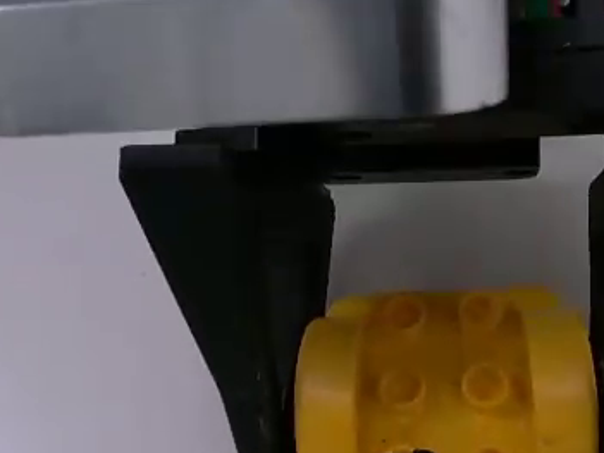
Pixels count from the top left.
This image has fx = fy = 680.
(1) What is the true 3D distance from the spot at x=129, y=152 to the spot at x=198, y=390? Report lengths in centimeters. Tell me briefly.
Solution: About 7.3 centimetres.
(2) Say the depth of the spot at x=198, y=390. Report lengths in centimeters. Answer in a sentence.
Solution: It's about 16.4 centimetres away.
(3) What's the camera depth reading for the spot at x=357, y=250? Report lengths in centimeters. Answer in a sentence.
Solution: Its depth is about 17.9 centimetres.
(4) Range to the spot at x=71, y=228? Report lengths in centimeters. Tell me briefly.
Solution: Estimated at 20.5 centimetres.
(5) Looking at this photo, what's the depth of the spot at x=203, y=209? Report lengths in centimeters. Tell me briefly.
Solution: Roughly 11.2 centimetres from the viewpoint.
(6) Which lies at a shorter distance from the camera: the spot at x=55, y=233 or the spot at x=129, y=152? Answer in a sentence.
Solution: The spot at x=129, y=152 is in front.
